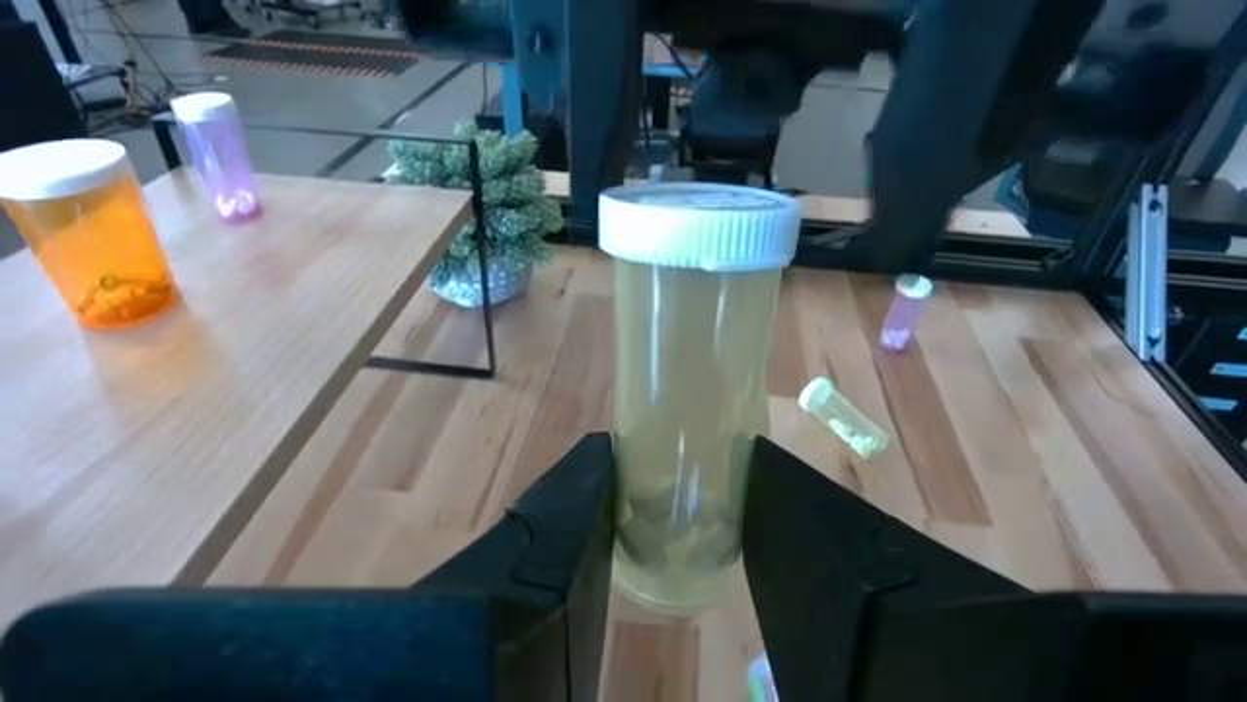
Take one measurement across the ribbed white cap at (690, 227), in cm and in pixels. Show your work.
Real size: about 2.6 cm
Edges: (599, 227), (797, 227)
Size in pixels = 797 - 599 = 198 px
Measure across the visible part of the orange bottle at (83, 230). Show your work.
Real size: about 7.5 cm
Edges: (51, 142), (117, 325)
Size in pixels = sqrt((117 - 51)^2 + (325 - 142)^2) = 195 px
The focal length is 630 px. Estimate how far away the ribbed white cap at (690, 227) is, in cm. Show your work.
Distance from the camera = focal length * real size / size in pixels = 630 * 2.6 / 198 = 8.3 cm
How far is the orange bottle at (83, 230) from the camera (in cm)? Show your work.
Distance from the camera = focal length * real size / size in pixels = 630 * 7.5 / 195 = 24.2 cm
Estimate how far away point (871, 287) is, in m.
0.606
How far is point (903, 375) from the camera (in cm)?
49.9
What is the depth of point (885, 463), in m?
0.422
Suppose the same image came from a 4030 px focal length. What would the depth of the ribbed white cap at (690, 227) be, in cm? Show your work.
Distance from the camera = focal length * real size / size in pixels = 4030 * 2.6 / 198 = 52.9 cm
